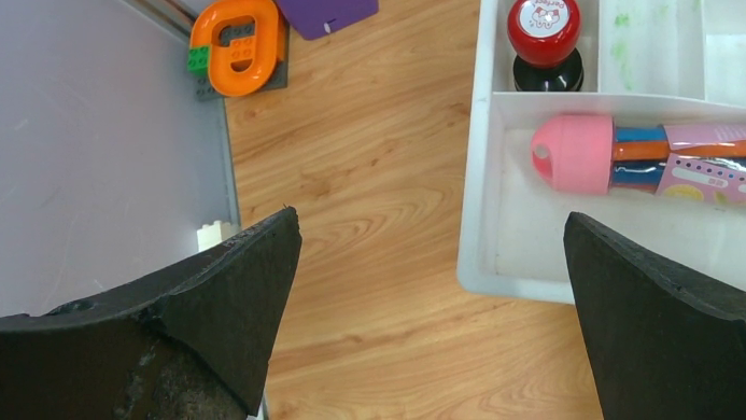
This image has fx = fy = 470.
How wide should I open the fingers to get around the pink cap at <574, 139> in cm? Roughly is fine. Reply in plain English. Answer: Approximately 4 cm.
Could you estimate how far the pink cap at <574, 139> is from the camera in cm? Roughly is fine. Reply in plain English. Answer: Roughly 23 cm.
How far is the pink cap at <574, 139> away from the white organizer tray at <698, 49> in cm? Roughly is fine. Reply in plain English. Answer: 9 cm
